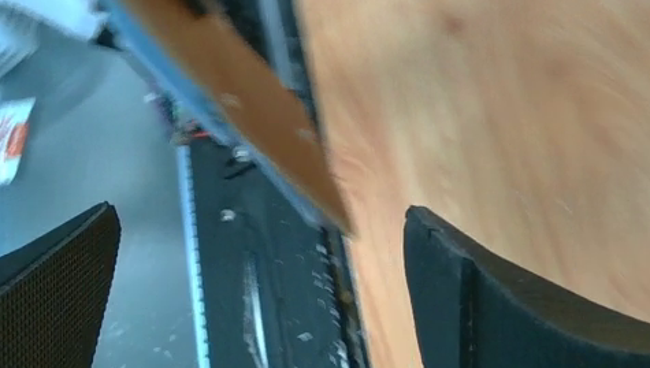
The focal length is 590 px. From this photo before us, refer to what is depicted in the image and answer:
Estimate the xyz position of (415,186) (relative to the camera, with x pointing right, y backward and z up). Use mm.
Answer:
(58, -386, -1)

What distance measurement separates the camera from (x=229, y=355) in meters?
0.436

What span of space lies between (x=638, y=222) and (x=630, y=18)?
115 mm

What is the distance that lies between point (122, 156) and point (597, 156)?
0.429 meters

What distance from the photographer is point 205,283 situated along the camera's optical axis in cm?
46.7

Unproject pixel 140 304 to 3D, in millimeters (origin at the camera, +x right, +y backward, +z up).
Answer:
(-160, -505, -103)

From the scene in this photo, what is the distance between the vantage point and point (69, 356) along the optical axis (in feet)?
0.377

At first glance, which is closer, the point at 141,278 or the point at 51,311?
the point at 51,311

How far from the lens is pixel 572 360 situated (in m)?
0.067

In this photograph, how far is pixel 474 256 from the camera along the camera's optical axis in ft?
0.359

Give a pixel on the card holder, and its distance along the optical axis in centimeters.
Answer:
[237,97], 21.9 centimeters

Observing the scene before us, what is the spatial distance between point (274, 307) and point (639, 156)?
0.817 feet

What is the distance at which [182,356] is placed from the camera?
462 millimetres

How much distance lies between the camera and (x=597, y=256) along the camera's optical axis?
316 mm

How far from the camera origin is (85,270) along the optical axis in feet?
0.403

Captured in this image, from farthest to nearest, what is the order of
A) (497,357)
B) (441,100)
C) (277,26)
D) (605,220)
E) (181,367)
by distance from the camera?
(277,26)
(181,367)
(441,100)
(605,220)
(497,357)

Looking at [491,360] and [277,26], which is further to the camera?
[277,26]

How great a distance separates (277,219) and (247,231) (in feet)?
0.095
